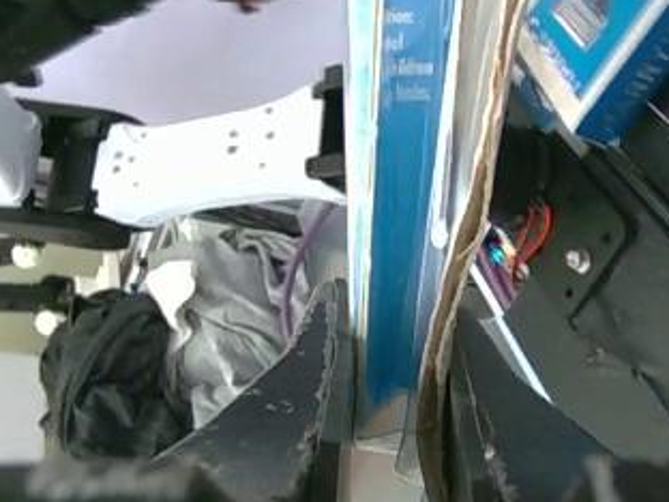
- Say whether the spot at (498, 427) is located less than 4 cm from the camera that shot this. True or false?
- False
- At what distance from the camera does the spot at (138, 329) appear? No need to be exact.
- 78 cm
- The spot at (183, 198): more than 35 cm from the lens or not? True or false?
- True
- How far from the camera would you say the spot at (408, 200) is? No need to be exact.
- 11 cm
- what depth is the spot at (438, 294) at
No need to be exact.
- 12 cm
